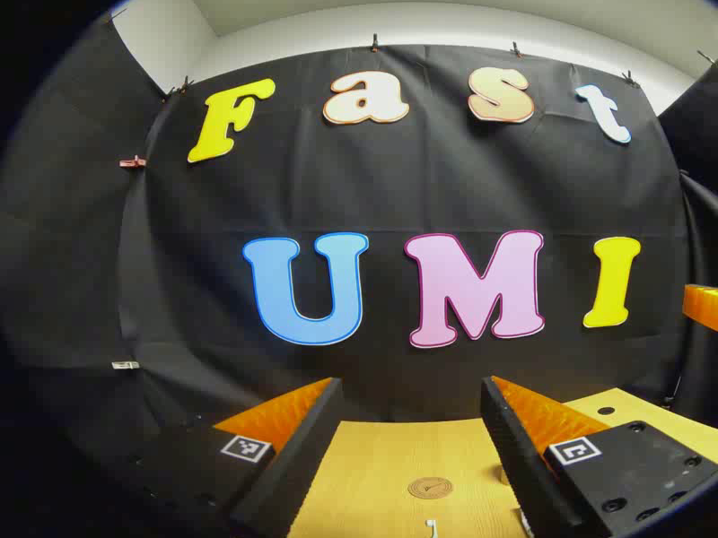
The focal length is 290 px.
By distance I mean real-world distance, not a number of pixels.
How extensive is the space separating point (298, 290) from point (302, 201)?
0.254 meters

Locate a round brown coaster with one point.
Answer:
(430, 488)

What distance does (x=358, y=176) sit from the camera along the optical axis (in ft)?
2.252

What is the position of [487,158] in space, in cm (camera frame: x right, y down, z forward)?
(32.4, -32.8, 63.7)

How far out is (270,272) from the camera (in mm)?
714

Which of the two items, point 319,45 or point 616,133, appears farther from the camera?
point 319,45

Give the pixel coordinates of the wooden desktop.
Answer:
(372, 481)

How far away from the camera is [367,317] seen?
69.4cm

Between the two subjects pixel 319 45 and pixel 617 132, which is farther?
pixel 319 45

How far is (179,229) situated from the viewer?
0.771 metres

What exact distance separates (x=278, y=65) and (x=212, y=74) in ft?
1.145

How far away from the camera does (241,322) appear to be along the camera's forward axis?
74.0 cm

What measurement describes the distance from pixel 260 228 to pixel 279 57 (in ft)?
2.424

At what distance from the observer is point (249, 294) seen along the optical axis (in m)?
0.728

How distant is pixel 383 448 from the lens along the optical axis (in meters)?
0.633

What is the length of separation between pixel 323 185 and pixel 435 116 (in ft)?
1.219

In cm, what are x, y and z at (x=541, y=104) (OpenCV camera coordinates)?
(52.0, -56.5, 59.5)

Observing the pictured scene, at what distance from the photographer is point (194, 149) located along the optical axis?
2.552 feet

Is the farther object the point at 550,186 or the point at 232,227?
the point at 232,227
